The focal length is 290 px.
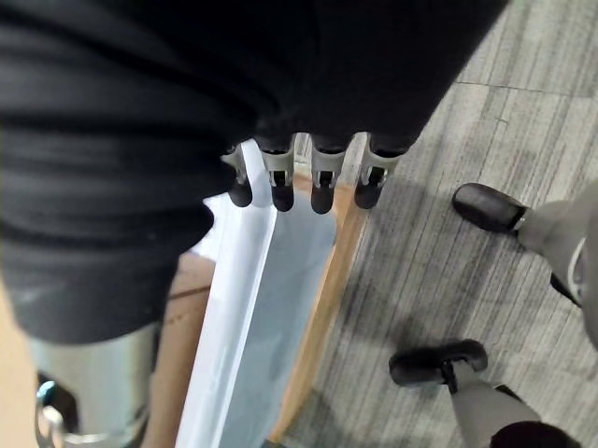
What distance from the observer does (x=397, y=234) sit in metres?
0.638

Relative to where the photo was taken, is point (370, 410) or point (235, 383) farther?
point (370, 410)

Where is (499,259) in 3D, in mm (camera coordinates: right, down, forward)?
(402, 38, 552)

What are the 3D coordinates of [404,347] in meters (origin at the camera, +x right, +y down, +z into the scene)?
(0.261, 0.239, 0.645)

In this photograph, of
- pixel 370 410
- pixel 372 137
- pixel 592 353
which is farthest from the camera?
pixel 370 410

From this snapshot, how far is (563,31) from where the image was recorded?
50.4cm

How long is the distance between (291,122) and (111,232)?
0.183 ft

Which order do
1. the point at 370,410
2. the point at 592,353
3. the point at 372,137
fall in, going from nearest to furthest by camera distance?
the point at 372,137 < the point at 592,353 < the point at 370,410

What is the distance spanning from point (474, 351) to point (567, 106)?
1.554 ft

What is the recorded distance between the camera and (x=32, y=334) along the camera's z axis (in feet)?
0.213

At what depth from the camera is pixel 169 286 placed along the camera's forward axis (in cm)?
7.8

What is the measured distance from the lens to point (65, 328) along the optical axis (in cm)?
6.6

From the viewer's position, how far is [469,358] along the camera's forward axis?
0.575 metres

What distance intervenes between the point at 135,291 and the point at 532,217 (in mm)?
624

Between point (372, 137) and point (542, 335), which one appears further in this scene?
point (542, 335)

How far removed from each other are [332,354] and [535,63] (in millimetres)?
715

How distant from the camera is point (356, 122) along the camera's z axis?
0.087 metres

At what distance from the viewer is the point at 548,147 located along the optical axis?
1.720 feet

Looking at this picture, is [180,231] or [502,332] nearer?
[180,231]

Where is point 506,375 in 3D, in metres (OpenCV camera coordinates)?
(0.432, 0.267, 0.572)

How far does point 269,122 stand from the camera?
0.255 feet

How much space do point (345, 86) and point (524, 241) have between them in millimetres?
601
